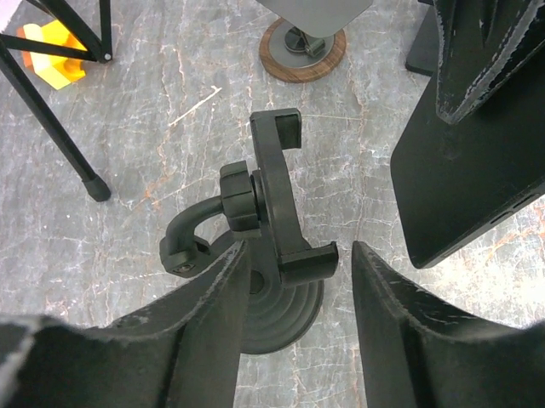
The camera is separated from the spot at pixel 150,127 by 41.1 cm.
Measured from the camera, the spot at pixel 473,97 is 10.8 cm away.
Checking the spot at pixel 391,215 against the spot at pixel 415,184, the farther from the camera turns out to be the spot at pixel 391,215.
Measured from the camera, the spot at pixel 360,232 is 31.9 cm away.
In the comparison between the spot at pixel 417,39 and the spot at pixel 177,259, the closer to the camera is the spot at pixel 177,259.
